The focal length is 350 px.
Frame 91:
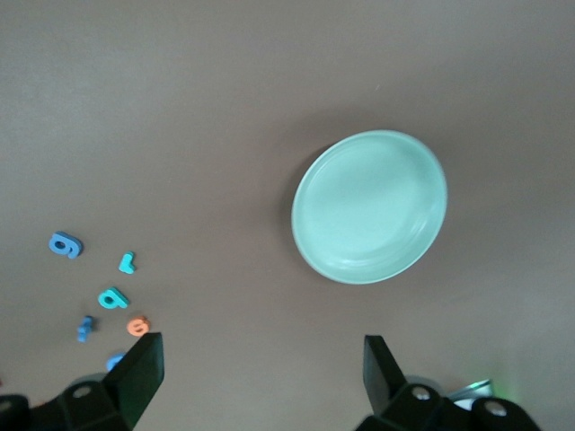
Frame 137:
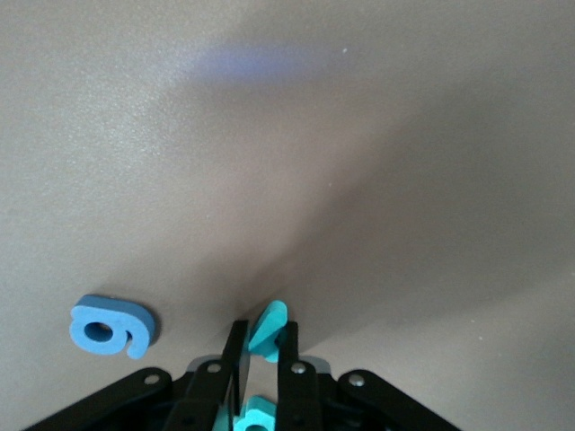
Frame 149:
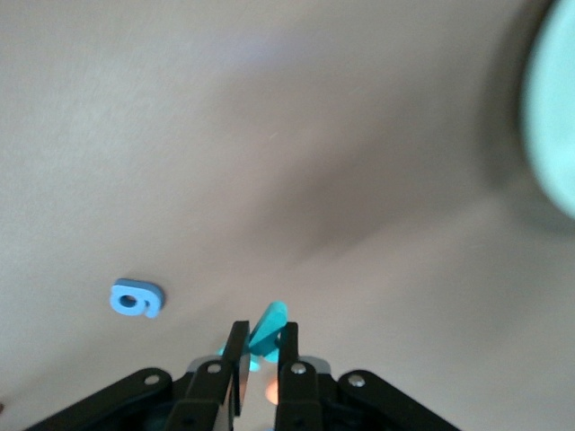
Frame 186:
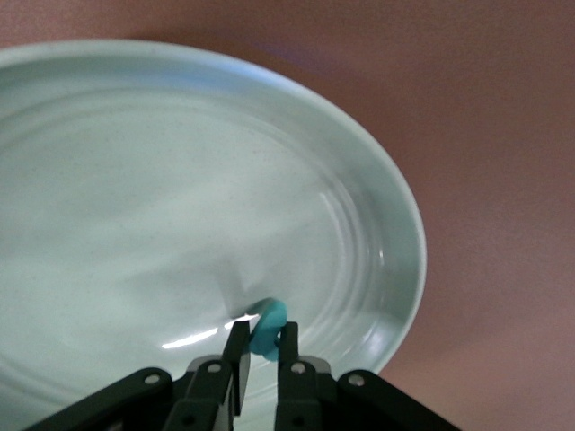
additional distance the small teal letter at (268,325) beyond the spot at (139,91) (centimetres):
5.6
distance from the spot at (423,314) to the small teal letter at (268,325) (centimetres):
9.2
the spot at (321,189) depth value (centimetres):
12.8
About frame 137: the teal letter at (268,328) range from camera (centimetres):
15.1
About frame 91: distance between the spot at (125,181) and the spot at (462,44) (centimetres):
42.0
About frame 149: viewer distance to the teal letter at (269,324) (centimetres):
15.2
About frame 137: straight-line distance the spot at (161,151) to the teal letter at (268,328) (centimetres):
8.5
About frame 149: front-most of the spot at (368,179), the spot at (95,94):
spot at (95,94)
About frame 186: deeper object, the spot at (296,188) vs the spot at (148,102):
spot at (296,188)
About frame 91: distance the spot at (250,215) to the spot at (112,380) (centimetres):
32.6
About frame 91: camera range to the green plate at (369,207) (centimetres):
44.9
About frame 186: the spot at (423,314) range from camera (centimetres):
19.1
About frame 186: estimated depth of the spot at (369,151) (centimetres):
10.1
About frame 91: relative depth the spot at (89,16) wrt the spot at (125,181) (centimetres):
-5.8
